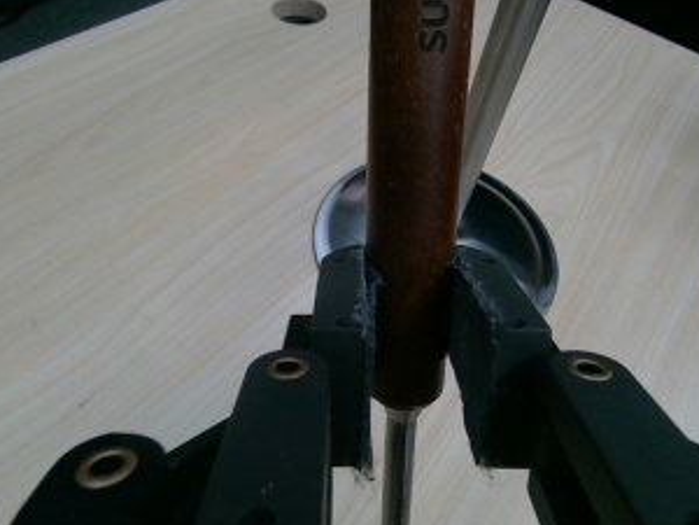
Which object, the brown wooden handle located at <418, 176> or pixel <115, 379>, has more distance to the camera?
pixel <115, 379>

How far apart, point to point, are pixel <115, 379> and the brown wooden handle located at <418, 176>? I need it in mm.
about 207 mm

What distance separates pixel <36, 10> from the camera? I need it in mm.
about 1587 mm

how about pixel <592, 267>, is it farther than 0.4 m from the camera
no

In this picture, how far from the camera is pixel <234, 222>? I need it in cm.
about 30.0 cm

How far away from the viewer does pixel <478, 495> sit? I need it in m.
about 0.224 m

